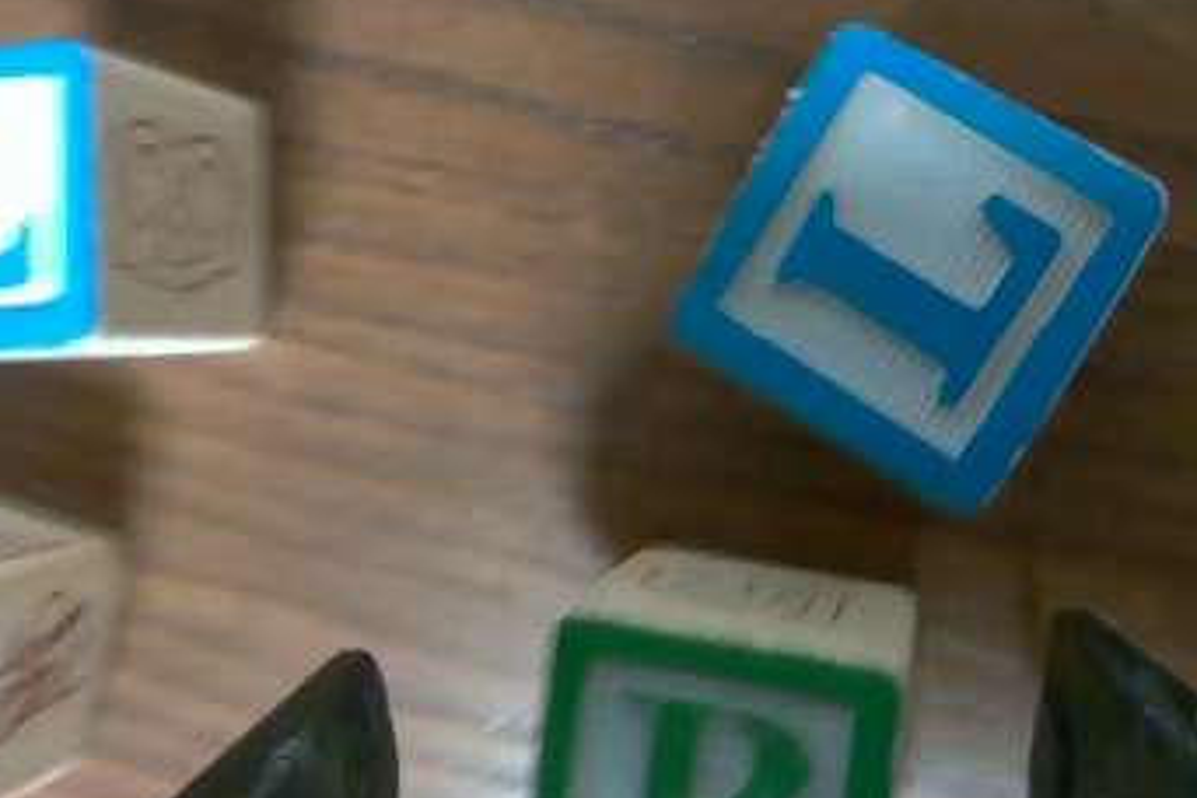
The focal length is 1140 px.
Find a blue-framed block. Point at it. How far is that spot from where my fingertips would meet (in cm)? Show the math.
Where the fingertips would meet: pixel (684, 737), depth ≈ 9.5 cm
Blue-framed block: pixel (831, 267), depth ≈ 9.4 cm
Ahead = object depth − fingertip depth = 9.4 − 9.5 = -0.1 cm
Right of the fingertips ≈ 1.2 cm
Down from the fingertips ≈ -3.9 cm
Distance = √(ahead² + right² + down²) = √((-0.1)² + 1.2² + (-3.9)²) = 4.1 cm
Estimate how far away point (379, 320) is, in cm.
13.5
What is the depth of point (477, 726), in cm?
13.1
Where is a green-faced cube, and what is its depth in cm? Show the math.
Pixel: (733, 659)
Edge pixels: (542, 730), (893, 777)
Size in pixels = √((893 − 542)² + (777 − 730)²) = 354 px
Actual size ≈ 3.0 cm
Distance = focal length × actual size / size in pixels = 1140 × 3.0 / 354 = 9.7 cm
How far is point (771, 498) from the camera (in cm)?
12.5
